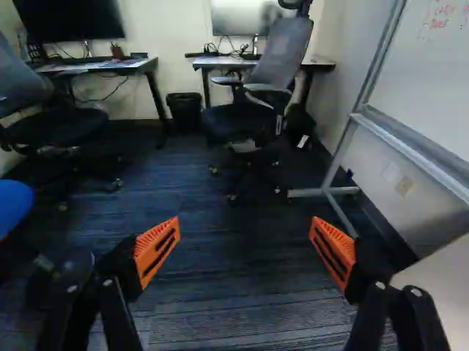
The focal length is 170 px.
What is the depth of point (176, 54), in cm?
175.1
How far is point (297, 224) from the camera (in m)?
1.15
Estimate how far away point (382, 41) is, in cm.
68.9
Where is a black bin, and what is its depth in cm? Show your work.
Pixel: (185, 105)
Edge pixels: (183, 93), (183, 133)
Size in pixels = 133 - 93 = 40 px
Actual size: about 43.8 cm
Depth = focal length * actual size / size in pixels = 170 * 43.8 / 40 = 186.1 cm
